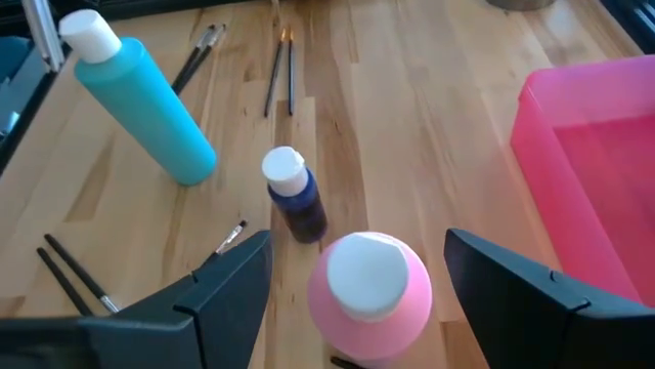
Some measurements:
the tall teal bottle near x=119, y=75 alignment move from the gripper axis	Left 15.8 centimeters; up 4.7 centimeters.
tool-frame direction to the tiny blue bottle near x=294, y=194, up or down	Down.
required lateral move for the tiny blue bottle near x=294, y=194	Left.
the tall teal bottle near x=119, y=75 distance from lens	22.4 centimeters.
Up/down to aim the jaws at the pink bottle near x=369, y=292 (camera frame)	Down.
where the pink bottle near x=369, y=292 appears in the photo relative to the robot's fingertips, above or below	Below.
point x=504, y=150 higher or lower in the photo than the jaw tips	Higher.
